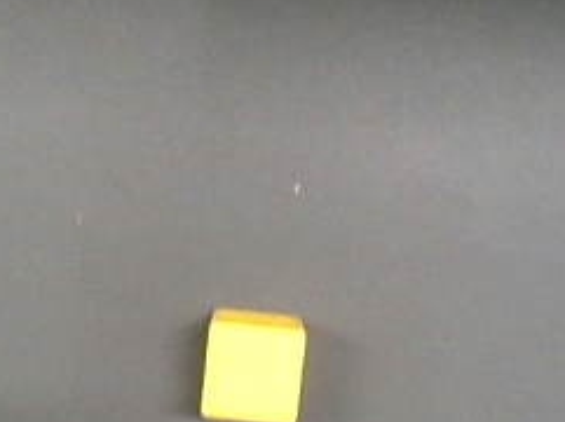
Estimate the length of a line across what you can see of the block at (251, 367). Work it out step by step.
Actual size ≈ 5.7 cm
Opposite edges: (199, 361), (309, 374)
Apparent size = √((309 - 199)² + (374 - 361)²) = 111 px
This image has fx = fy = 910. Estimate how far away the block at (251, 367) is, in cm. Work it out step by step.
Distance from the camera = focal length · actual size / apparent size = 910 · 5.7 / 111 = 46.7 cm
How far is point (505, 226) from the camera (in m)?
0.512
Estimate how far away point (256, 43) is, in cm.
50.1
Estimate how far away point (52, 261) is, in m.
0.516
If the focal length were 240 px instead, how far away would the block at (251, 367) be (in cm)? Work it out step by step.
Distance from the camera = focal length · actual size / apparent size = 240 · 5.7 / 111 = 12.3 cm
